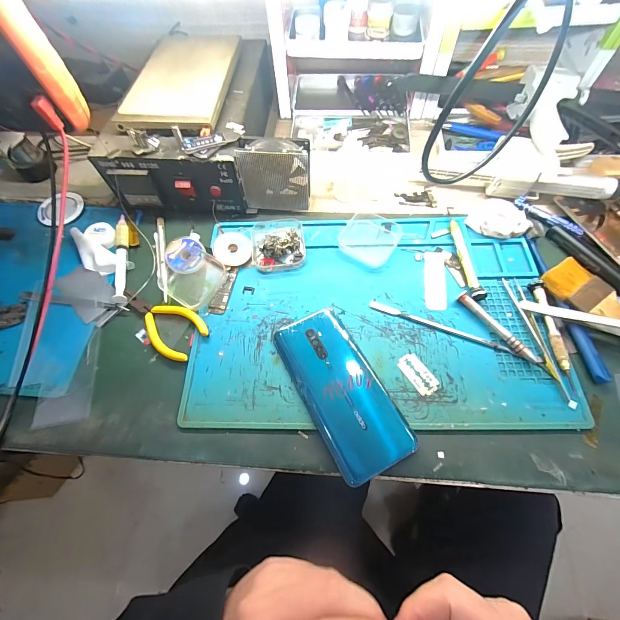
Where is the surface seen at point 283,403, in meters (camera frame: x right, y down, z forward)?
(-0.026, 0.089, 0.300)

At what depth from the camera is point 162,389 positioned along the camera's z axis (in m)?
0.313

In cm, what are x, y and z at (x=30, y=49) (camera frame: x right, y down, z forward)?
(-20.4, -19.0, 22.9)

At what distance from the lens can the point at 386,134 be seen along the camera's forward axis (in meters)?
0.474

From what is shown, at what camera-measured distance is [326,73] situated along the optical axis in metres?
0.527

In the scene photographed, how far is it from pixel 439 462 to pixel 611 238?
0.507 m

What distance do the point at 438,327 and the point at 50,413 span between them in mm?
397

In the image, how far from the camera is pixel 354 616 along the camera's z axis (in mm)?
176

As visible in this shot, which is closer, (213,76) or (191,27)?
(213,76)

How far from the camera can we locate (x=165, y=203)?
39.0 cm

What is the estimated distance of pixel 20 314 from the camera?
13.73 inches

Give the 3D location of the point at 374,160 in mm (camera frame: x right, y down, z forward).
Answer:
(92, -213, 446)

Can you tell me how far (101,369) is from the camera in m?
0.323

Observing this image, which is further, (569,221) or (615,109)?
(615,109)

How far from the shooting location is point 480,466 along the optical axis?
0.271 meters

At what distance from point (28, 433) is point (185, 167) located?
1.010ft

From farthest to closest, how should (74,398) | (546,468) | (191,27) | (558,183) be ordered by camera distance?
(191,27)
(558,183)
(74,398)
(546,468)

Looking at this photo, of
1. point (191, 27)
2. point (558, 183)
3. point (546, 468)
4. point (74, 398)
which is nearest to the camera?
point (546, 468)

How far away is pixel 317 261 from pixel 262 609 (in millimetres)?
300

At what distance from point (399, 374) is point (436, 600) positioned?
16.5 cm

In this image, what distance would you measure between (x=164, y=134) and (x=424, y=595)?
0.469 metres

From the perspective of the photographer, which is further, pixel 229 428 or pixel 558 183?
pixel 558 183

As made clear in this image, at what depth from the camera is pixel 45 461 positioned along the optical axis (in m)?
0.858
